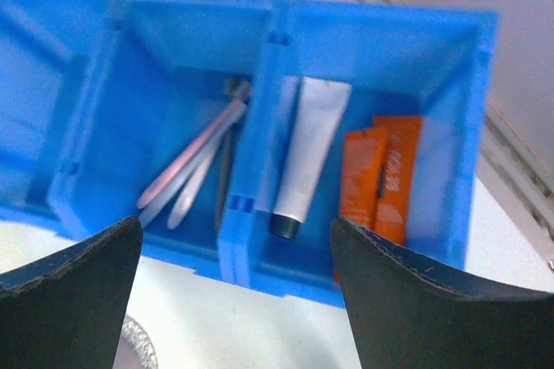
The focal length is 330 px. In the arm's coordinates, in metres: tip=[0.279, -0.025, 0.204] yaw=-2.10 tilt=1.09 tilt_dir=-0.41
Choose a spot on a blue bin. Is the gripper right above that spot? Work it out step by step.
Blue bin: pixel (89, 95)
Where the gripper would land: (278, 237)
Gap right in the picture ≈ -0.152 m
Gap up in the picture ≈ 0.121 m
Picture right, in the arm's axes = (cos(yaw), sin(yaw)) = (cos(-2.10), sin(-2.10)) = (-0.505, -0.863)
Picture up, in the arm's axes = (-sin(yaw), cos(yaw)) = (0.863, -0.505)
Move = gap right · picture right + gap up · picture up = -0.152 · (-0.505, -0.863) + 0.121 · (0.863, -0.505) = (0.181, 0.070) m
Target = tip + move = (0.279, -0.025) + (0.181, 0.070) = (0.460, 0.045) m
Distance to move = √(0.181² + 0.070²) = 0.194 m
Lined up (within 0.02 m)? 0.194 ≥ 0.02, so no
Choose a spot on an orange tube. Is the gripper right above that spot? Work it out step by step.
Orange tube: pixel (404, 126)
Where the gripper would land: (278, 237)
Gap right in the picture ≈ 0.121 m
Gap up in the picture ≈ 0.102 m
Picture right, in the arm's axes = (cos(yaw), sin(yaw)) = (cos(-2.10), sin(-2.10)) = (-0.505, -0.863)
Picture up, in the arm's axes = (-sin(yaw), cos(yaw)) = (0.863, -0.505)
Move = gap right · picture right + gap up · picture up = 0.121 · (-0.505, -0.863) + 0.102 · (0.863, -0.505) = (0.027, -0.156) m
Target = tip + move = (0.279, -0.025) + (0.027, -0.156) = (0.306, -0.181) m
Distance to move = √(0.027² + (-0.156)²) = 0.158 m
Lined up (within 0.02 m)? 0.158 ≥ 0.02, so no
